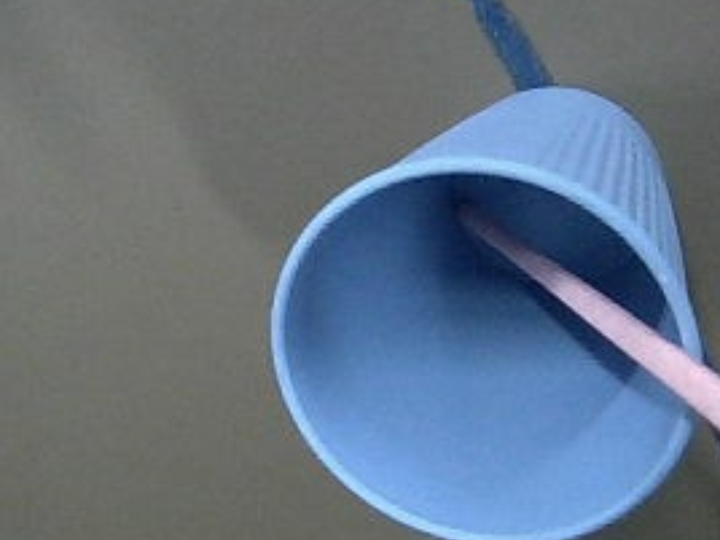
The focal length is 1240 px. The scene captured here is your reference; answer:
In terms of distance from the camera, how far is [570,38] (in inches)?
12.52

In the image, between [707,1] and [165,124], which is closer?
[707,1]

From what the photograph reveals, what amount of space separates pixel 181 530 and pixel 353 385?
0.539ft

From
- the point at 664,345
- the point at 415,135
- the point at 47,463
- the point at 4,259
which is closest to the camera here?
the point at 664,345

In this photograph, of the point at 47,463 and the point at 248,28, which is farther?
the point at 47,463

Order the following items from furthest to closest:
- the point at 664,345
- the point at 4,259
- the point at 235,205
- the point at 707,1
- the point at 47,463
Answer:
the point at 47,463
the point at 4,259
the point at 235,205
the point at 707,1
the point at 664,345

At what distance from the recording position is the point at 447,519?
26.0cm

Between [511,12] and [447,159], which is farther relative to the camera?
[511,12]

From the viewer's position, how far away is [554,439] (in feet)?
0.928

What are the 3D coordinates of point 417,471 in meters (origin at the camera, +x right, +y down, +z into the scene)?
(0.012, 0.044, 0.270)

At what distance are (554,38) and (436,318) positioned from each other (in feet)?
0.255

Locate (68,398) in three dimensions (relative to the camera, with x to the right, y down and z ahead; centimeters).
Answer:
(-9.7, 4.3, 40.8)

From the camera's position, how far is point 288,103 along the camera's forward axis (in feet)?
1.137

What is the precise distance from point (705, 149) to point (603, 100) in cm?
2.8

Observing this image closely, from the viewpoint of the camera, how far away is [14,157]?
37.8 cm

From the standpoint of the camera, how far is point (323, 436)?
259 mm

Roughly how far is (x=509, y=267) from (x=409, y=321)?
4.9 cm

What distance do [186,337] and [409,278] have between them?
0.105 metres

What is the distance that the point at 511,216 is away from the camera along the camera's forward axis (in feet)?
1.103

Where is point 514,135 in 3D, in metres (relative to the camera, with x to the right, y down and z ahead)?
(0.031, -0.027, 0.253)

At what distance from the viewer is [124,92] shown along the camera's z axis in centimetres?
36.0

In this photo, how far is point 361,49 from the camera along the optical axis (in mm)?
335
